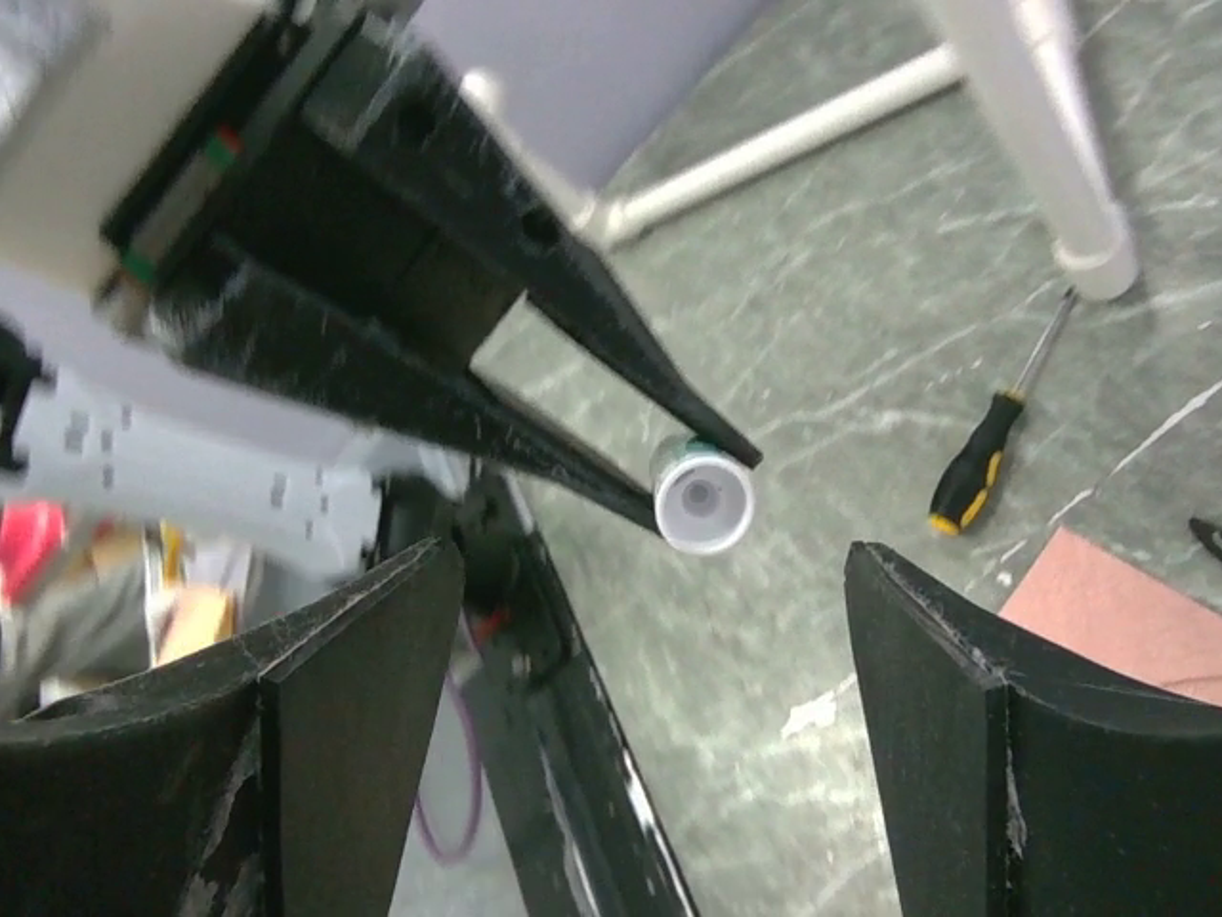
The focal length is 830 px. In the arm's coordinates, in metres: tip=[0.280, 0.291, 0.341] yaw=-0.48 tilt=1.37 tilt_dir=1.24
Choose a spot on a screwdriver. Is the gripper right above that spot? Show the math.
Screwdriver: pixel (967, 482)
Going straight down, the gripper lands at: (1087, 742)
Gap right in the image ≈ -0.029 m
Gap up in the image ≈ 0.131 m
Image right, in the arm's axes = (cos(yaw), sin(yaw)) = (cos(-0.48), sin(-0.48)) = (0.887, -0.462)
Image up, in the arm's axes = (-sin(yaw), cos(yaw)) = (0.462, 0.887)
Move = gap right × image right + gap up × image up = -0.029 × (0.887, -0.462) + 0.131 × (0.462, 0.887) = (0.035, 0.130) m
Goal = tip + move = (0.280, 0.291) + (0.035, 0.130) = (0.315, 0.421) m
Distance to move = √(0.035² + 0.130²) = 0.135 m
Lined up (within 0.02 m)? 0.135 ≥ 0.02, so no
